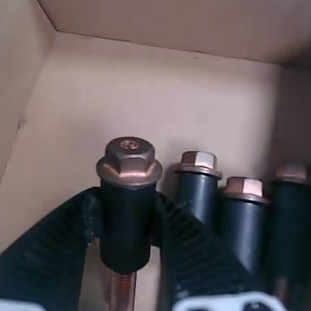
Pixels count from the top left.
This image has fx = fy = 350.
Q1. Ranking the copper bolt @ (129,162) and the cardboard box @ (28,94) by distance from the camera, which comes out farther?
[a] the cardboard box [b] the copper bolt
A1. [a]

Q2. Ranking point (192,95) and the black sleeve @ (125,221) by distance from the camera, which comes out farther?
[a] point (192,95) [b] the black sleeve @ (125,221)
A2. [a]

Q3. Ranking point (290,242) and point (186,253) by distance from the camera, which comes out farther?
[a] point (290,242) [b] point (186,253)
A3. [a]

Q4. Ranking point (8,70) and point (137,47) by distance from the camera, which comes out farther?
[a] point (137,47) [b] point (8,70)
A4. [a]

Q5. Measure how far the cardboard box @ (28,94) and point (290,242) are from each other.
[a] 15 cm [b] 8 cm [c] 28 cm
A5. [a]

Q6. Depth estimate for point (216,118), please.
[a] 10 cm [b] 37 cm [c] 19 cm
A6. [c]

